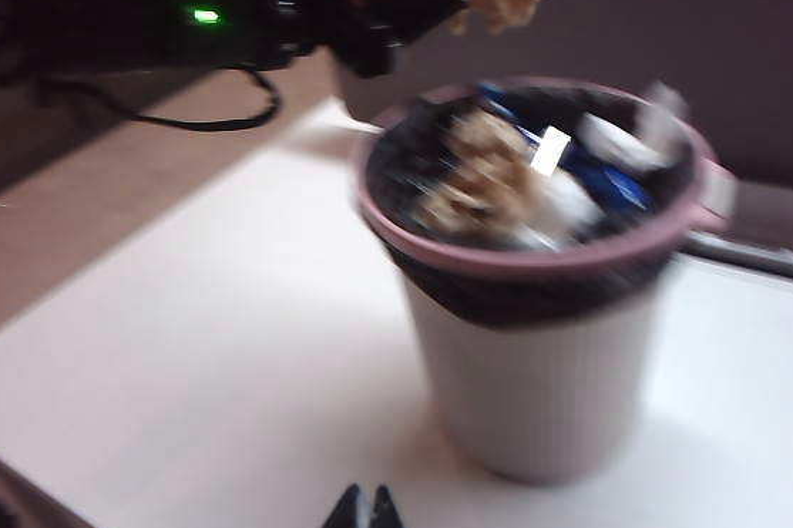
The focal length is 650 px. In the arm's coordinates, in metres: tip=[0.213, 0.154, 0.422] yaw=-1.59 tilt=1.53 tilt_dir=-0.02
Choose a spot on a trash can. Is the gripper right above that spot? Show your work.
Trash can: pixel (537, 372)
Going straight down, the gripper lands: below the picture
Gap right in the picture ≈ 0.045 m
Gap up in the picture ≈ 0.264 m
Picture right, in the arm's axes = (cos(yaw), sin(yaw)) = (cos(-1.59), sin(-1.59)) = (-0.019, -1.000)
Picture up, in the arm's axes = (-sin(yaw), cos(yaw)) = (1.000, -0.019)
Move = gap right × picture right + gap up × picture up = 0.045 × (-0.019, -1.000) + 0.264 × (1.000, -0.019) = (0.263, -0.050) m
Goal = tip + move = (0.213, 0.154) + (0.263, -0.050) = (0.476, 0.104) m
Distance to move = √(0.263² + (-0.050)²) = 0.268 m
Lined up (within 0.02 m)? 0.268 ≥ 0.02, so no
